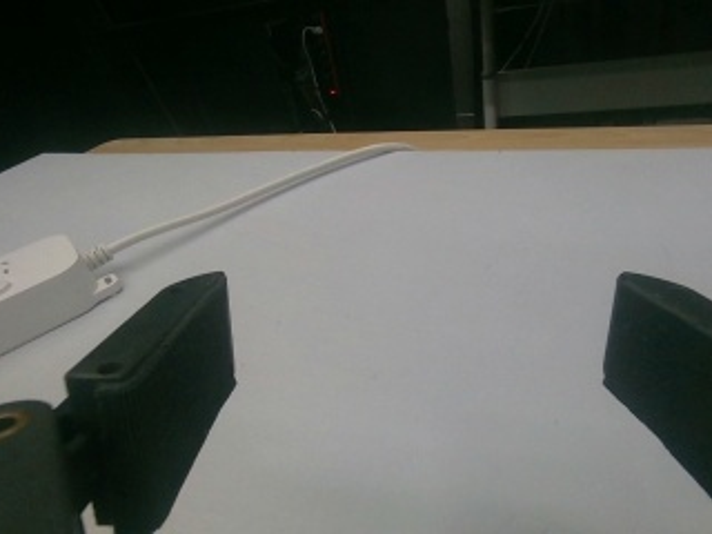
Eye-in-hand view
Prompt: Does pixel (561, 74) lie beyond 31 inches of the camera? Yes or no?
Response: Yes.

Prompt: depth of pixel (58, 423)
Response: 0.061 metres.

